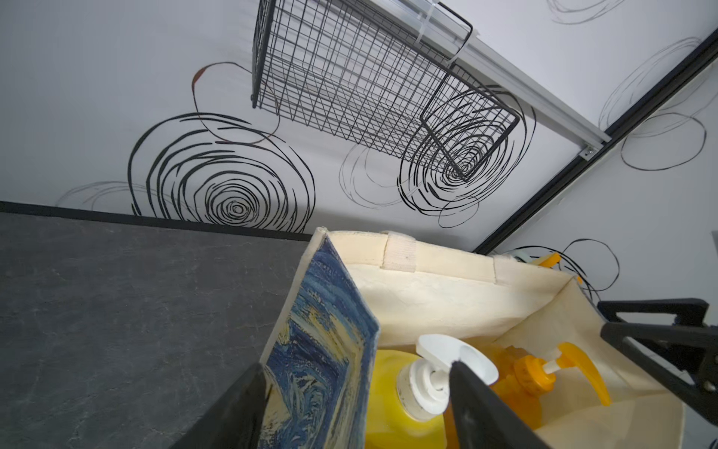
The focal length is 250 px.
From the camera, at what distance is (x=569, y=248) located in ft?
2.176

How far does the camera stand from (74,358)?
285mm

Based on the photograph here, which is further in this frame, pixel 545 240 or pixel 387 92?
pixel 545 240

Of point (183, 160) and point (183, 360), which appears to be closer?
point (183, 360)

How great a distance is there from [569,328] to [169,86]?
594mm

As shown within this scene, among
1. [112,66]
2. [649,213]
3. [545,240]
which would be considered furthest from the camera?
[545,240]

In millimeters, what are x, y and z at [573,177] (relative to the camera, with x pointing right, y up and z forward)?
(573, 124, 661)

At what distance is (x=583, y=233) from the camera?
642 mm

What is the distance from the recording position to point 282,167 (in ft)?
1.544

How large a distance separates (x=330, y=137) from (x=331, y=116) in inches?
1.52

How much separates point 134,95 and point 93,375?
328 mm

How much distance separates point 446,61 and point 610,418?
44.4cm

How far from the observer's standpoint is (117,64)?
0.312 m

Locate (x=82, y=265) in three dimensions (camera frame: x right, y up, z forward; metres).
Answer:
(-0.375, -0.049, 0.342)

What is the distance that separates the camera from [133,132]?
0.367 meters

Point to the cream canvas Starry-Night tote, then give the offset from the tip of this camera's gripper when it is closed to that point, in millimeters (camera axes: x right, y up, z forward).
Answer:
(447, 296), offset (97, -18, 173)

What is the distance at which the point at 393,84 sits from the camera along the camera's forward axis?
396mm

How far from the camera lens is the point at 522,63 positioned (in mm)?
423
